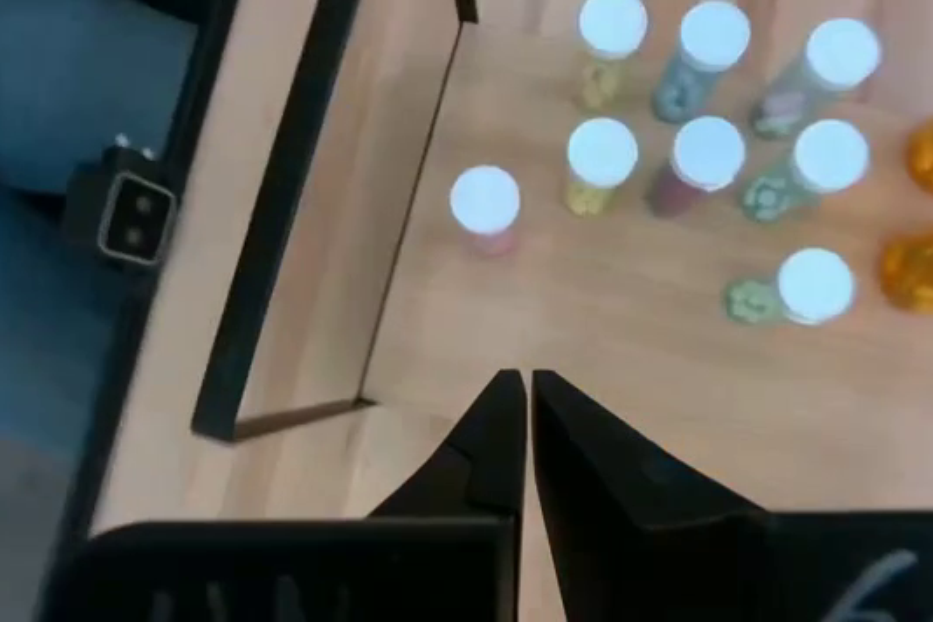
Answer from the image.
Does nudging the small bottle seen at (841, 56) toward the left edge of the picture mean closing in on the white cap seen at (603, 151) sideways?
yes
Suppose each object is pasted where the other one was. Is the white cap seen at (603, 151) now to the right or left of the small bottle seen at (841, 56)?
right
